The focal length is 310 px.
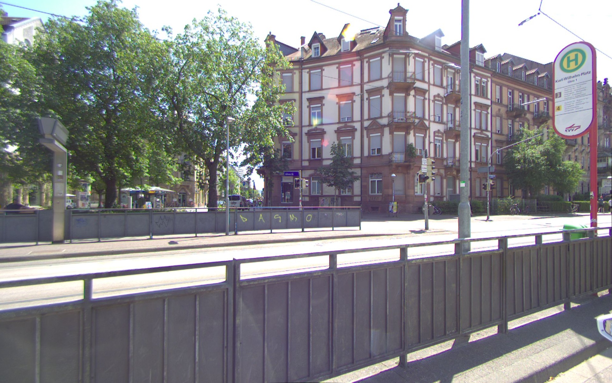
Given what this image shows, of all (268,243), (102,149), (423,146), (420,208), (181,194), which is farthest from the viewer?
(181,194)

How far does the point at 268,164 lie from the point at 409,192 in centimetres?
1397

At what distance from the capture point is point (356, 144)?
32147 mm

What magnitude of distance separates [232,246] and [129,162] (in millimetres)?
12750

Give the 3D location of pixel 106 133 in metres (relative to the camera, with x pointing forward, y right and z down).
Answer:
(19.99, -12.87, -3.66)

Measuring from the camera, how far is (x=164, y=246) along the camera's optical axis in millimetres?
8818

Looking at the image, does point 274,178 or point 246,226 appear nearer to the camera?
point 246,226

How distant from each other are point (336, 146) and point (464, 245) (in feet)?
65.9

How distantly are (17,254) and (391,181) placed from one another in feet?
79.2

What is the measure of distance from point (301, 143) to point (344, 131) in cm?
496

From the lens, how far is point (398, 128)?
30259 millimetres

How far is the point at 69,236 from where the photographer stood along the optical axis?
922 centimetres

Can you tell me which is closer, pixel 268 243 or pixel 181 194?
pixel 268 243

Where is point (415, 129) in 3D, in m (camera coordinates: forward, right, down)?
(30.78, 10.48, -6.06)

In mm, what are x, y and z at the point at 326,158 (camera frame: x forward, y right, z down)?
(33285, 1892, -3615)

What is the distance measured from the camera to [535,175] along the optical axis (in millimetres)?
32249

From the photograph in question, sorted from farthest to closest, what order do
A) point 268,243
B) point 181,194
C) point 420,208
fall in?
point 181,194
point 420,208
point 268,243

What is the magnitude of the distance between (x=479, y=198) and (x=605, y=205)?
59.3 feet

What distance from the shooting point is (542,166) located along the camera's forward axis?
105 feet

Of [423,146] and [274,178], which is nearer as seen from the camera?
[423,146]

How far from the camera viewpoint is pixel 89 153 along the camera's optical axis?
16.9 m

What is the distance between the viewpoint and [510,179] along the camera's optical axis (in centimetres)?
3616

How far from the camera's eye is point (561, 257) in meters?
3.98
